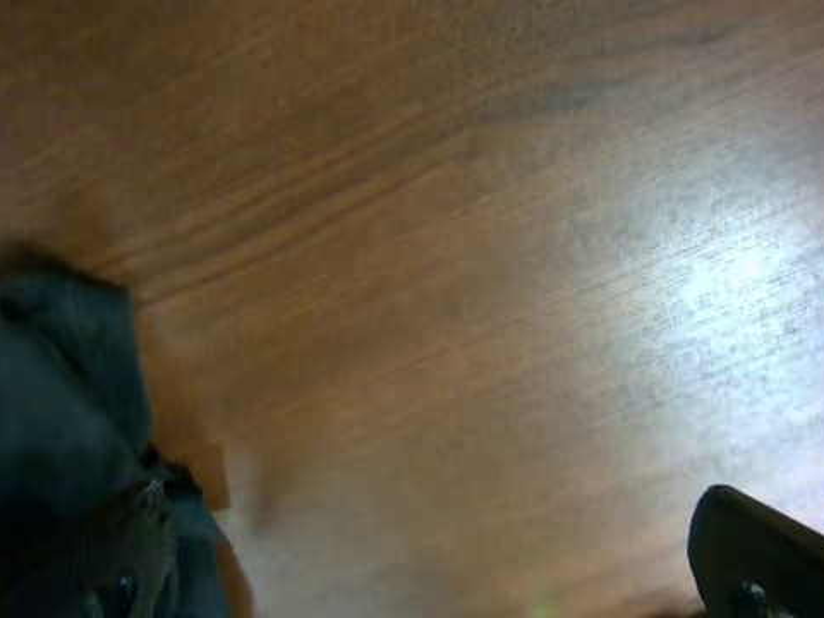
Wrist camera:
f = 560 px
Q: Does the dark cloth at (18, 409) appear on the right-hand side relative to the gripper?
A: No.
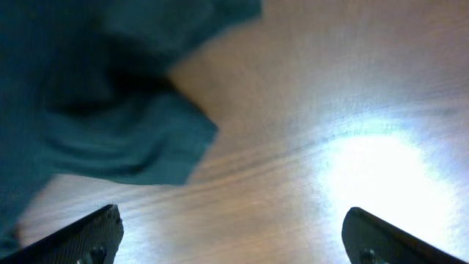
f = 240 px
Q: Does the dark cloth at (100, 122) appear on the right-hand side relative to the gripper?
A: No.
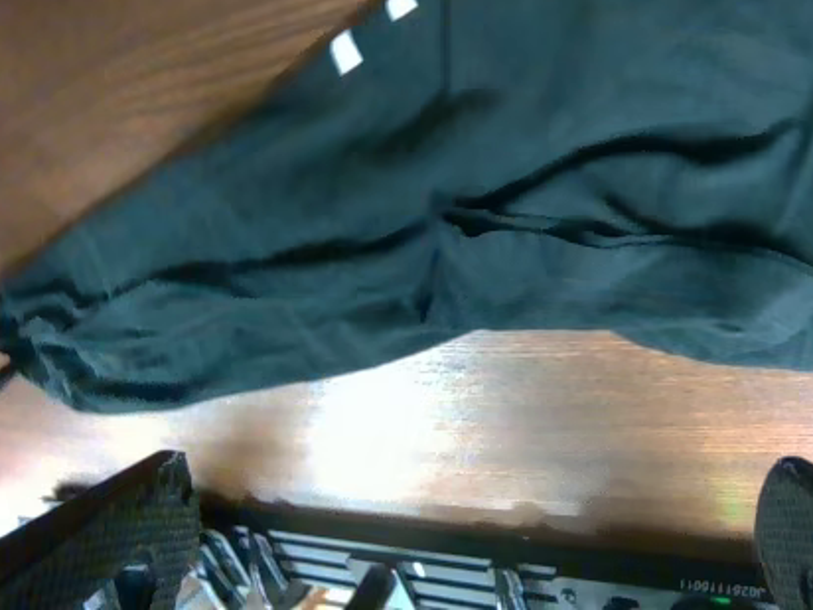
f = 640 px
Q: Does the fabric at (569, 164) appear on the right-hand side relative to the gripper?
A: Yes.
